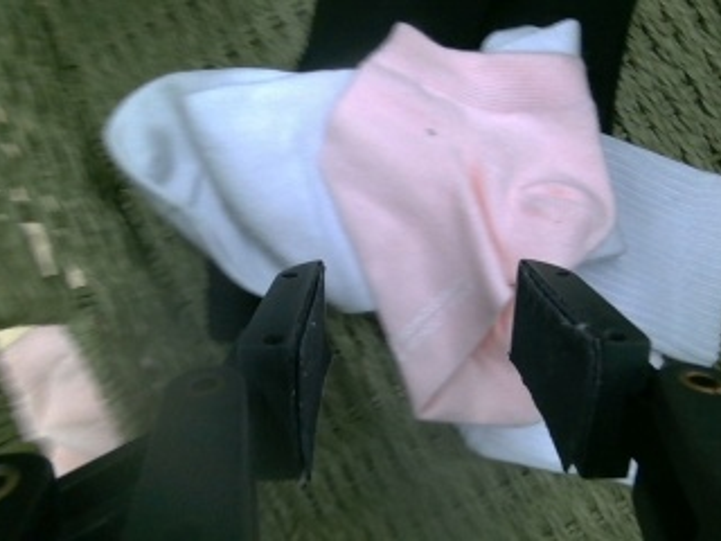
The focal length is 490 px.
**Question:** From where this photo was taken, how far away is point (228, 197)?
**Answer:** Point (228, 197) sits about 6.2 in away.

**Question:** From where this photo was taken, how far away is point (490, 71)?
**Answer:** Point (490, 71) sits about 6.2 in away.

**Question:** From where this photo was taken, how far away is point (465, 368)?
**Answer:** Point (465, 368) sits about 5.9 in away.

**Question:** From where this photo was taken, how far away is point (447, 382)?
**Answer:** Point (447, 382) sits about 5.9 in away.

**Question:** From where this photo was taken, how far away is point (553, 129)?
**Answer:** Point (553, 129) sits about 6.0 in away.

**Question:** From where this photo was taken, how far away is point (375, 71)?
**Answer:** Point (375, 71) sits about 6.0 in away.

